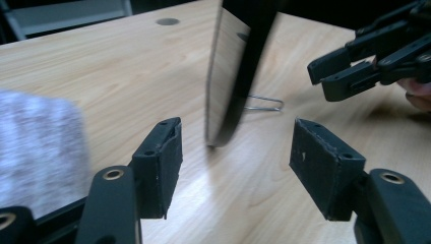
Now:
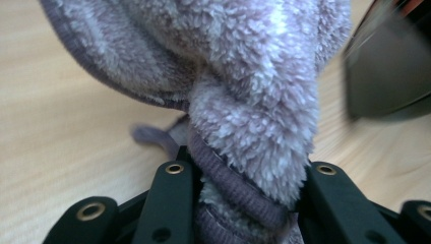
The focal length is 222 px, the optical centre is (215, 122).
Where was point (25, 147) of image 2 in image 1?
out of view
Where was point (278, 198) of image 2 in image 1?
out of view
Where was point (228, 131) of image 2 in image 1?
out of view
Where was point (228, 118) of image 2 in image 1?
out of view
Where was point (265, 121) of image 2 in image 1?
out of view
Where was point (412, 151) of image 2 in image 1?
[272, 177]
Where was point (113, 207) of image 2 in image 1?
on the gripper
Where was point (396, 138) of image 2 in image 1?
[261, 166]
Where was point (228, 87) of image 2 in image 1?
out of view
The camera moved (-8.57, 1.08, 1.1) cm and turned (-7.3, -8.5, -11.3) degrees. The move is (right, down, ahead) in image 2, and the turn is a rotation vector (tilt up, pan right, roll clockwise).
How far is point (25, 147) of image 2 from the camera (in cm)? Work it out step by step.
Match in image 1: out of view, so can't triangulate
Depth by eye ≈ 14.9 cm
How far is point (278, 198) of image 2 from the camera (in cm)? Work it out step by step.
Match in image 1: out of view, so can't triangulate
Depth by eye ≈ 6.7 cm
